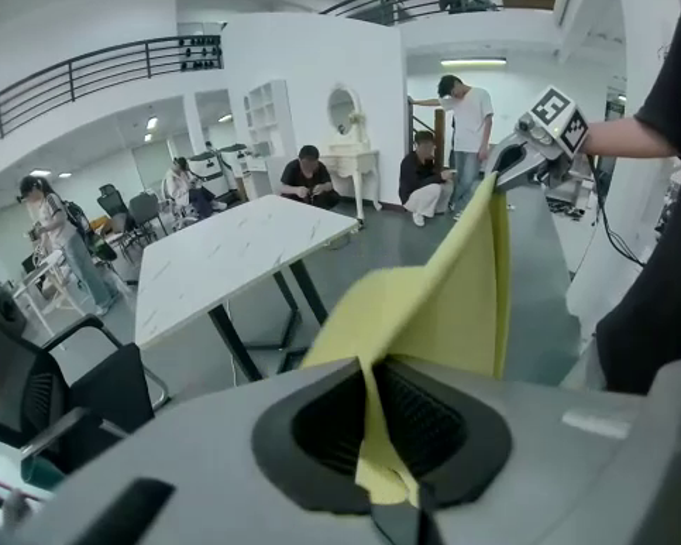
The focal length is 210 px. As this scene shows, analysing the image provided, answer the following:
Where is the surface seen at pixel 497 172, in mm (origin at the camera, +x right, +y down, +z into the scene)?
(243, -155, 259)

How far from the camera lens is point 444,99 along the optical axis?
1627 mm

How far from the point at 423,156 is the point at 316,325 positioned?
2.04 m

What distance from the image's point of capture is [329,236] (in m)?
0.70

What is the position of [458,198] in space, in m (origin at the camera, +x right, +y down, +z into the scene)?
(1.393, -0.873, 2.187)

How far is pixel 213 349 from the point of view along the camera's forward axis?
1.36 m

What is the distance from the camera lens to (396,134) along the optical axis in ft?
7.34

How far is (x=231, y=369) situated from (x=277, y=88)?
12.829ft

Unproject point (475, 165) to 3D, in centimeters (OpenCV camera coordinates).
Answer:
(142.5, -113.2, 182.5)

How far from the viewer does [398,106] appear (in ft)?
6.71

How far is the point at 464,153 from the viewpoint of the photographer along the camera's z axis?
6.009ft

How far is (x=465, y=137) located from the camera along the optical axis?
171.0 centimetres

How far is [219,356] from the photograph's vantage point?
1.31 metres

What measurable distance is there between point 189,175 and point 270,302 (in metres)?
3.42

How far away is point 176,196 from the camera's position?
10.734ft
